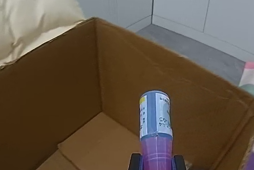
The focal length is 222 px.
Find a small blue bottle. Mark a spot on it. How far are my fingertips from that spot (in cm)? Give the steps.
Where the fingertips would meet: at (154, 163), depth ≈ 13.1 cm
Small blue bottle: at (156, 120), depth ≈ 12.8 cm
Forward = object depth - fingertip depth = 12.8 - 13.1 = -0.3 cm
Right of the fingertips ≈ 0.1 cm
Down from the fingertips ≈ -2.6 cm
Straight-line distance = sqrt(forward^2 + right^2 + down^2) = sqrt((-0.3)^2 + 0.1^2 + (-2.6)^2) = 2.6 cm
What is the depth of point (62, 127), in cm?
37.9
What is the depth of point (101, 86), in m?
0.414
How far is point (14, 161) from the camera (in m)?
0.301
